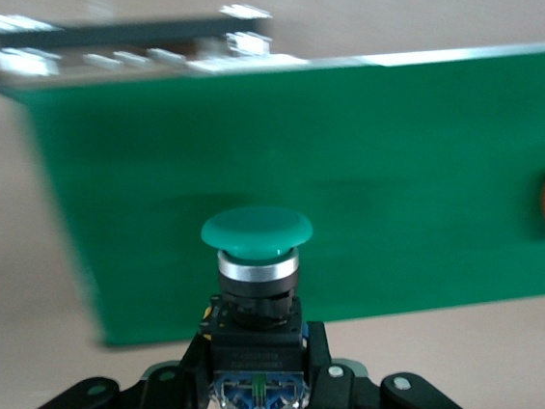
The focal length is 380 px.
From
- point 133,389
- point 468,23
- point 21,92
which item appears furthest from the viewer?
point 468,23

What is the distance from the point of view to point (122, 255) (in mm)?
206

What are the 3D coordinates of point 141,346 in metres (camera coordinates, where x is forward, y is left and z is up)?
(0.229, 0.079, -0.086)

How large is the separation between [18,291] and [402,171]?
0.291 meters

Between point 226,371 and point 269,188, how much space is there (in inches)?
3.59

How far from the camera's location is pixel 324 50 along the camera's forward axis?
0.232m

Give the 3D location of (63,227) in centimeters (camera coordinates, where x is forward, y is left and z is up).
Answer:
(20.1, 11.1, -1.2)

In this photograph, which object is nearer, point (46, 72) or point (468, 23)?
point (46, 72)

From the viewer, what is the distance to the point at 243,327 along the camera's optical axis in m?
0.136

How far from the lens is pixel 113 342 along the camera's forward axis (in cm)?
22.6

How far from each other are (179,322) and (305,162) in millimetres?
119

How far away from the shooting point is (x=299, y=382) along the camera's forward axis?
0.434 ft

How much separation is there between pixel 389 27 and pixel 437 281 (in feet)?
0.519

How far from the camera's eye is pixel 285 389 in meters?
0.134

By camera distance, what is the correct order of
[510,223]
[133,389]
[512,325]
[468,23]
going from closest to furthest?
[133,389], [510,223], [468,23], [512,325]

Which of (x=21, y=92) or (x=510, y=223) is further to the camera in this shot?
(x=510, y=223)

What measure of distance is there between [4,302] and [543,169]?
378 mm

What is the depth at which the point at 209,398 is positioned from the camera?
0.145 metres

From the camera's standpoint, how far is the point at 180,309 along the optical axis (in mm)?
218

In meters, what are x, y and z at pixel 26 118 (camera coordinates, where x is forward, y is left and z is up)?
(0.176, 0.114, 0.040)

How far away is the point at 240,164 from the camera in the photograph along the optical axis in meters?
0.188

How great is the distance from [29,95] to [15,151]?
97 mm

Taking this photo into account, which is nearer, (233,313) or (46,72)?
(233,313)
